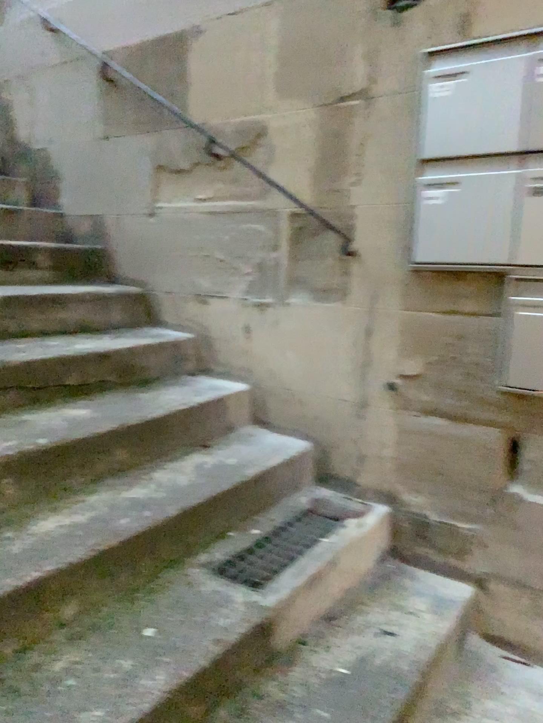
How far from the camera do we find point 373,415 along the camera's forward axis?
200 cm

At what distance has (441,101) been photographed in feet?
5.75

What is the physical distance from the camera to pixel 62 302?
233cm

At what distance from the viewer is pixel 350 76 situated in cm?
192

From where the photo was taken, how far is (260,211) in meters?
2.20

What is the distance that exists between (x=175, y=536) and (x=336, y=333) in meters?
0.84

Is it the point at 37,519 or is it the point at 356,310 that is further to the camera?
the point at 356,310

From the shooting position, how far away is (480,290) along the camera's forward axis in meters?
1.74

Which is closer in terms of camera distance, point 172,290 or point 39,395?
point 39,395

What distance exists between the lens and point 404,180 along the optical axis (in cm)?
185

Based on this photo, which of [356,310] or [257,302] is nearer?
[356,310]

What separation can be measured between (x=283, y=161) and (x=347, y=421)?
3.07 feet

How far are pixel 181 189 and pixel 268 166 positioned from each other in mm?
431

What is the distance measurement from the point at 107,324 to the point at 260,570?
1.24 meters

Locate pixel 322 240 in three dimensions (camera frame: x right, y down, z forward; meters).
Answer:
(0.18, -0.39, 2.05)

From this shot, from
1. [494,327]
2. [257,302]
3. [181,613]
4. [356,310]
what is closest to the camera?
[181,613]

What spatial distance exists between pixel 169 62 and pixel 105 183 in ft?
2.00

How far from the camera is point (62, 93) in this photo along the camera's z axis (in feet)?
9.57

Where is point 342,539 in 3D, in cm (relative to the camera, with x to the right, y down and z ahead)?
(21, 55, 180)

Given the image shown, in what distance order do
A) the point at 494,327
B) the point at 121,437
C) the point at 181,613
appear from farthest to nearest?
the point at 121,437, the point at 494,327, the point at 181,613

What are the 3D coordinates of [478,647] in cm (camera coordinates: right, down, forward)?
(61, 86, 178)

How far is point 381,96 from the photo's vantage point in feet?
6.13

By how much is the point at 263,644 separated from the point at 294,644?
0.11 m
